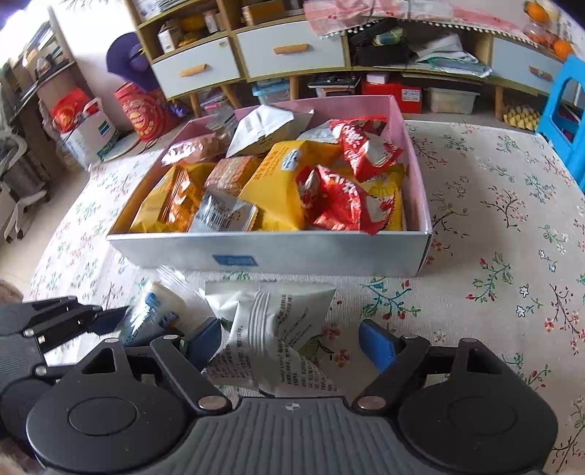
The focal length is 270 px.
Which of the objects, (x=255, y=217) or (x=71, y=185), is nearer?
(x=255, y=217)

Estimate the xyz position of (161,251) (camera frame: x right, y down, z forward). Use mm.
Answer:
(-104, -5, 196)

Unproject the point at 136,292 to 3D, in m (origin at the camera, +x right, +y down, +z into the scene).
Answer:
(-0.146, 0.032, 0.220)

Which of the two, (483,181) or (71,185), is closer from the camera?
(483,181)

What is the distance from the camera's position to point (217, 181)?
0.718ft

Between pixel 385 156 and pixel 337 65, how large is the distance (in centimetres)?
86.0

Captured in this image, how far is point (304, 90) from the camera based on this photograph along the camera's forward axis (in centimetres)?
95.8

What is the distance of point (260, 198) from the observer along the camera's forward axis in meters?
0.185

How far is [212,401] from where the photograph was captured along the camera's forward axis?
0.056 metres

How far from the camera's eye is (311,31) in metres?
0.679

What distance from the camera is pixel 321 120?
27.9cm

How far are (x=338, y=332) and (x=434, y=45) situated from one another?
3.452 ft

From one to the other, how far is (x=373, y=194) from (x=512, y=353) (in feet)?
0.490

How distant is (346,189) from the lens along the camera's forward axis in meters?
0.157

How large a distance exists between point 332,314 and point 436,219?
11.7 centimetres

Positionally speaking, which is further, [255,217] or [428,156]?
[428,156]

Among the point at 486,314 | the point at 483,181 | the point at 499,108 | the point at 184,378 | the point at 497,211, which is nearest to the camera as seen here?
the point at 184,378

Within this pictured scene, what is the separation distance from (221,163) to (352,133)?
0.406 feet

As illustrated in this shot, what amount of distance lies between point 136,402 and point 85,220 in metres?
0.403

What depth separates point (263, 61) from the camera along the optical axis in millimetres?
798

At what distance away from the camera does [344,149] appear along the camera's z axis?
0.193 metres

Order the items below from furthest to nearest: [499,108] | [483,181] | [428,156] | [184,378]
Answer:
[499,108] → [428,156] → [483,181] → [184,378]

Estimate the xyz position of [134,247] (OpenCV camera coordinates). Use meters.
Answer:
(-0.134, -0.009, 0.200)
